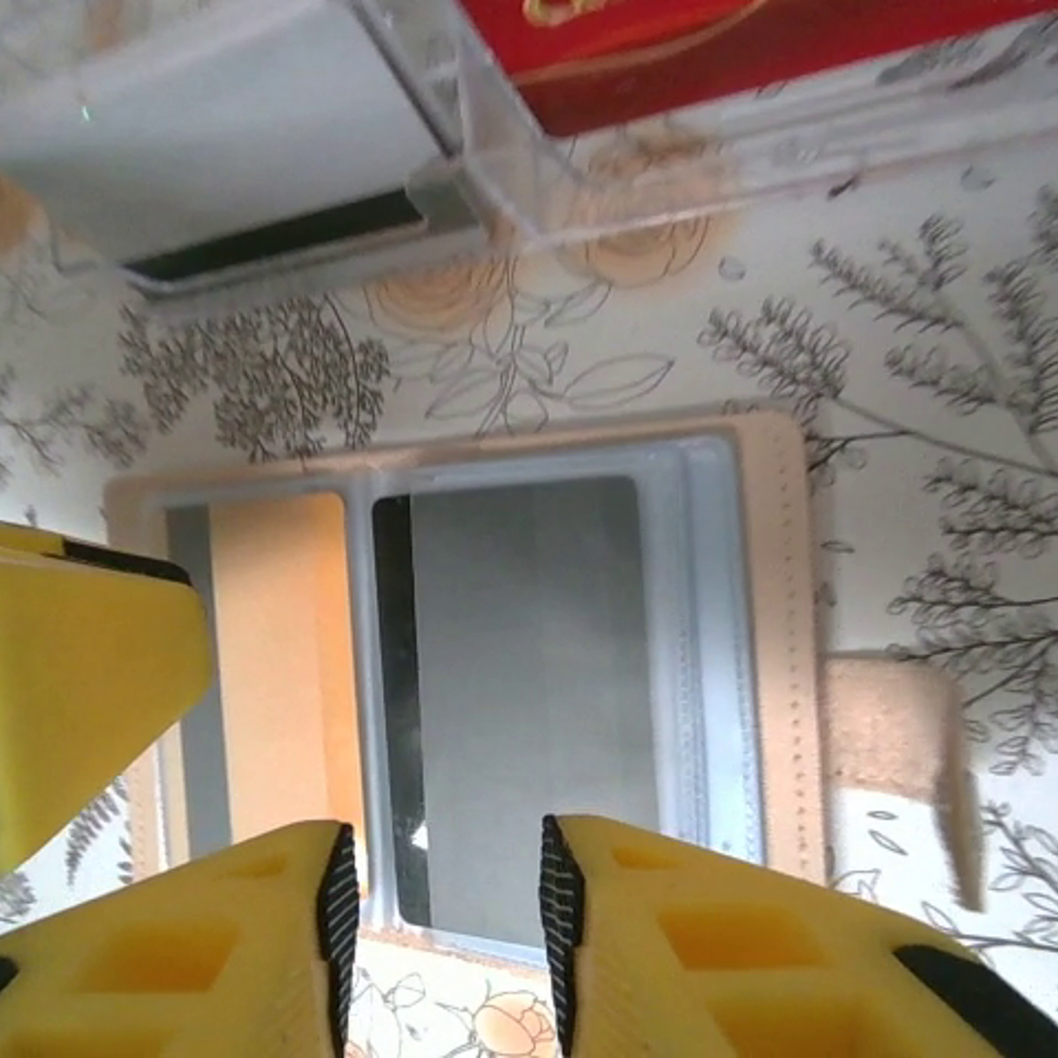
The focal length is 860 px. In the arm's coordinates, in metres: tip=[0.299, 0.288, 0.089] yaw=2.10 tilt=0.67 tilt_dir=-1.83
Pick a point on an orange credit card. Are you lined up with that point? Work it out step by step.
Orange credit card: at (281, 664)
Where the gripper would land if lowered vertically: (629, 734)
Gap right in the picture ≈ -0.076 m
Gap up in the picture ≈ 0.009 m
Picture right, in the arm's axes = (cos(yaw), sin(yaw)) = (cos(2.10), sin(2.10)) = (-0.505, 0.863)
Picture up, in the arm's axes = (-sin(yaw), cos(yaw)) = (-0.863, -0.505)
Move = gap right · picture right + gap up · picture up = -0.076 · (-0.505, 0.863) + 0.009 · (-0.863, -0.505) = (0.031, -0.070) m
Target = tip + move = (0.299, 0.288) + (0.031, -0.070) = (0.330, 0.218) m
Length of the move = √(0.031² + (-0.070)²) = 0.077 m
Lined up (within 0.02 m)? 0.077 ≥ 0.02, so no
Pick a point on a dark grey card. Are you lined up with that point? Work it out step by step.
Dark grey card: at (532, 686)
Where the gripper would land if lowered vertically: (629, 734)
Gap right in the picture ≈ -0.018 m
Gap up in the picture ≈ 0.008 m
Picture right, in the arm's axes = (cos(yaw), sin(yaw)) = (cos(2.10), sin(2.10)) = (-0.505, 0.863)
Picture up, in the arm's axes = (-sin(yaw), cos(yaw)) = (-0.863, -0.505)
Move = gap right · picture right + gap up · picture up = -0.018 · (-0.505, 0.863) + 0.008 · (-0.863, -0.505) = (0.002, -0.020) m
Target = tip + move = (0.299, 0.288) + (0.002, -0.020) = (0.301, 0.268) m
Length of the move = √(0.002² + (-0.020)²) = 0.02010 m
Lined up (within 0.02 m)? 0.02010 ≥ 0.02, so no
